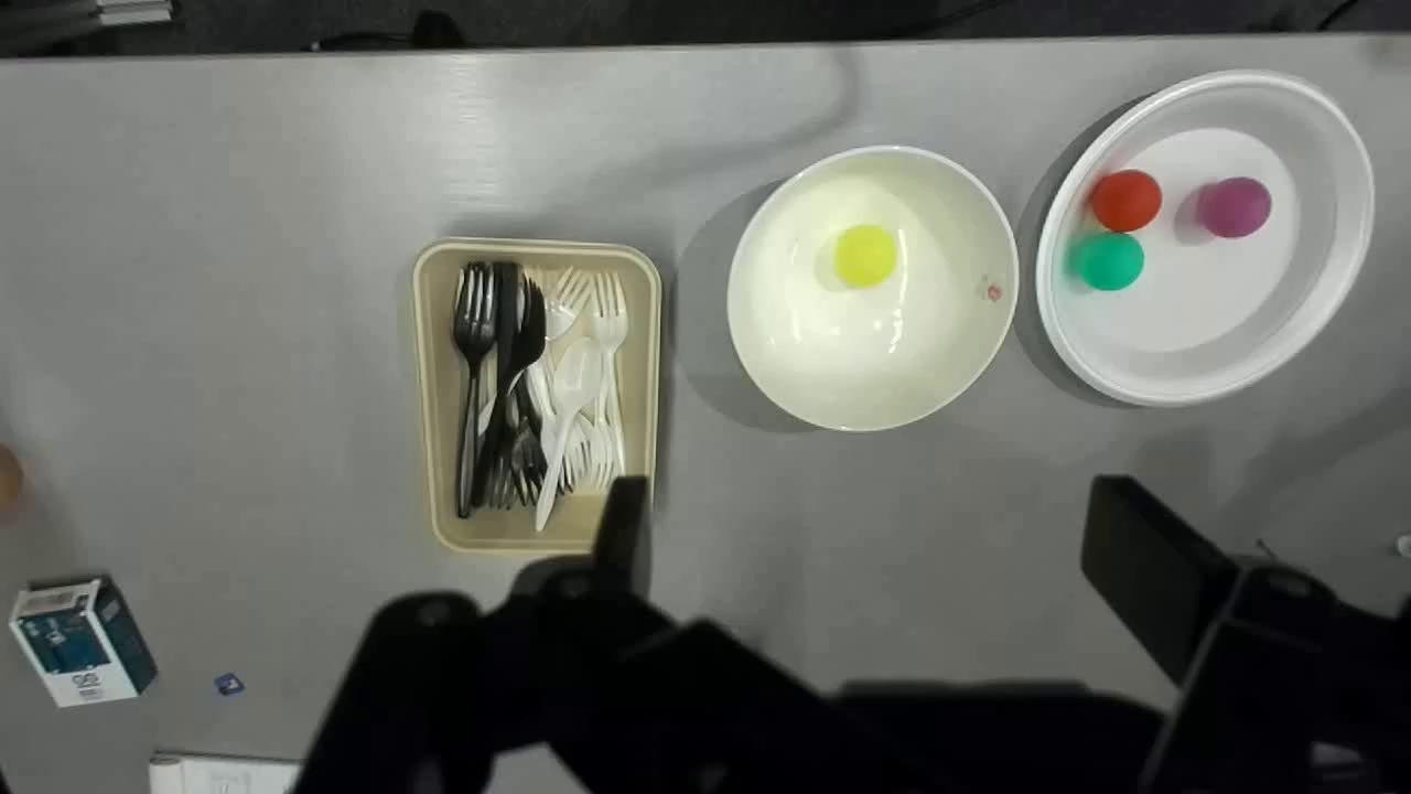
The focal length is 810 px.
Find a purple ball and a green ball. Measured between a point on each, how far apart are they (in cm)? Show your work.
Purple ball: at (1235, 207), depth ≈ 53.1 cm
Green ball: at (1109, 263), depth ≈ 53.7 cm
Offset in the image plane ≈ 8.7 cm
Depth offset = 53.7 - 53.1 = 0.6 cm
Distance = √(offset in the image plane² + depth offset²) = √(8.7² + 0.6²) = 8.7 cm
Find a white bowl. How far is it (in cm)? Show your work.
Position in the image: (947, 353)
Edges: (873, 147), (873, 430)
Apparent size = 430 - 147 = 283 px
Physical size ≈ 17.8 cm
Depth = focal length × physical size / apparent size = 810 × 17.8 / 283 = 50.9 cm
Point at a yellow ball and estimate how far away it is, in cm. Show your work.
Position in the image: (866, 256)
Edges: (832, 255), (897, 255)
Apparent size = 897 - 832 = 65 px
Physical size ≈ 4.2 cm
Depth = focal length × physical size / apparent size = 810 × 4.2 / 65 = 52.3 cm
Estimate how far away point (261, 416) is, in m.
0.572
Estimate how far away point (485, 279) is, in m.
0.530
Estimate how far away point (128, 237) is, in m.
0.521
